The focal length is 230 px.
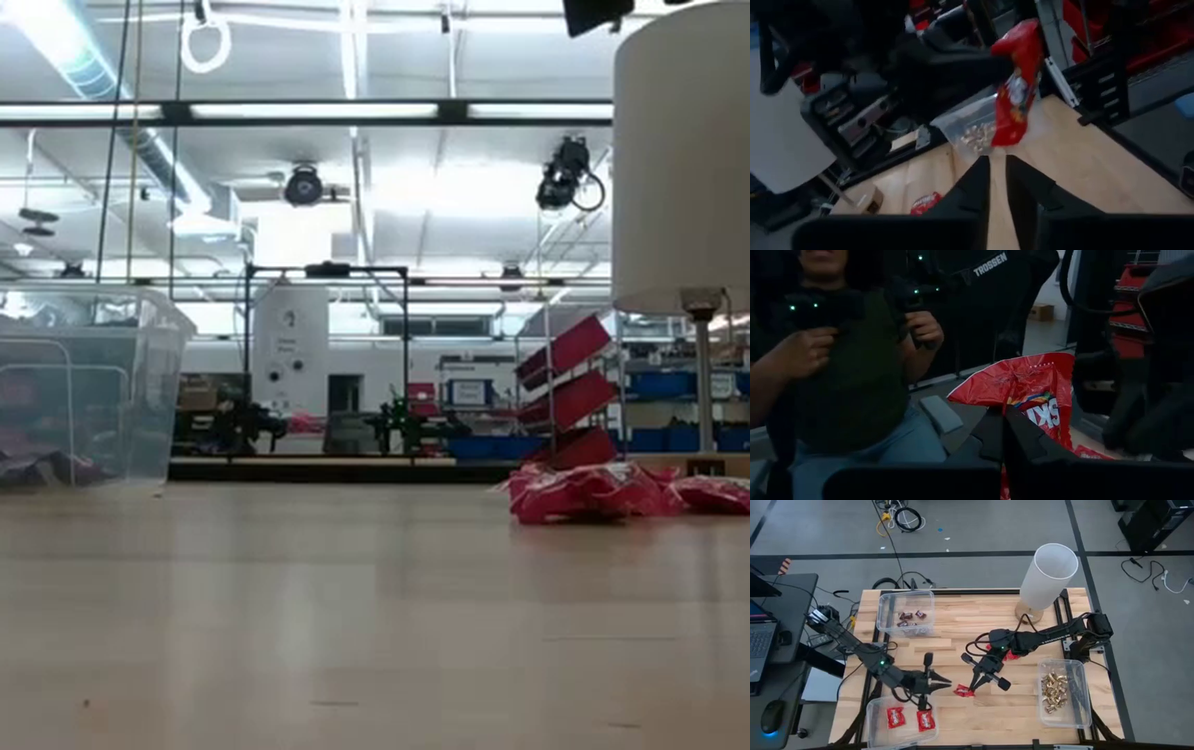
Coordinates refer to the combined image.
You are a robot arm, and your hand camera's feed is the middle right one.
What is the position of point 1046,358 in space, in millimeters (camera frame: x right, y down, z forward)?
(39, -10, 122)

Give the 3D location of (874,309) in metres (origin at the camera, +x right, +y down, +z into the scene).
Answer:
(-0.274, -0.185, 0.619)

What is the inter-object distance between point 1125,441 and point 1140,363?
0.072 metres

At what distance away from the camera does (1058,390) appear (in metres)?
0.120

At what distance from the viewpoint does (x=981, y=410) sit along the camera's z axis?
2.148 m

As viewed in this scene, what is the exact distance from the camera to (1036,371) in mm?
119

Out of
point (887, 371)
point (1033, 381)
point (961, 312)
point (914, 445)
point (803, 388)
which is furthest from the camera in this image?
point (961, 312)

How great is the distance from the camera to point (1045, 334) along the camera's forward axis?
4049 millimetres

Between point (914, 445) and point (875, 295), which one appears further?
point (914, 445)

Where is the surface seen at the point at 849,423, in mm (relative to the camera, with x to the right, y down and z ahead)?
(-352, 135, 636)

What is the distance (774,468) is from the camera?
2.440ft

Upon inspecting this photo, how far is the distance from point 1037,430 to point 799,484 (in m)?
0.824

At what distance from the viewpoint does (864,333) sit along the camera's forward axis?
0.599 meters

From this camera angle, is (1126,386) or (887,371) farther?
(887,371)

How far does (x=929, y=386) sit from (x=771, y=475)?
6.170 ft

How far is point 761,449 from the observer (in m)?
1.607

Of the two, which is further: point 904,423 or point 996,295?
point 996,295

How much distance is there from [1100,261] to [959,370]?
2.495 metres

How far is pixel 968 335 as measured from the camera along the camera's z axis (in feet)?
8.918

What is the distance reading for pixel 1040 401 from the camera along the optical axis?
11.5 cm

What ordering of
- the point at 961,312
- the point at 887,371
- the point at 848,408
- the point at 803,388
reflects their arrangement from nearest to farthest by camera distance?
1. the point at 803,388
2. the point at 848,408
3. the point at 887,371
4. the point at 961,312

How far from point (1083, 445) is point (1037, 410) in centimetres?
44.0

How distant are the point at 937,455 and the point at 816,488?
1.138 ft
